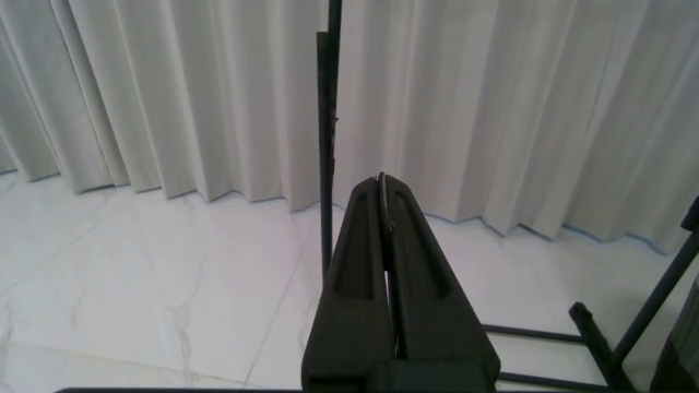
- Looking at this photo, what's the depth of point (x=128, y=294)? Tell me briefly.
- The depth is 1.055 meters.
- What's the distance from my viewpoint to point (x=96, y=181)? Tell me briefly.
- Roughly 1.535 meters from the viewpoint.
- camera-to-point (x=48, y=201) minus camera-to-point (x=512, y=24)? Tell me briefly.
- 0.386 meters more distance.
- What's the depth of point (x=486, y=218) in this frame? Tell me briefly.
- Its depth is about 1.423 meters.
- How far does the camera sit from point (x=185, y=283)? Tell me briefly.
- Approximately 1.102 meters.
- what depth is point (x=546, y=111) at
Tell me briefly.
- 1.156 meters or so.
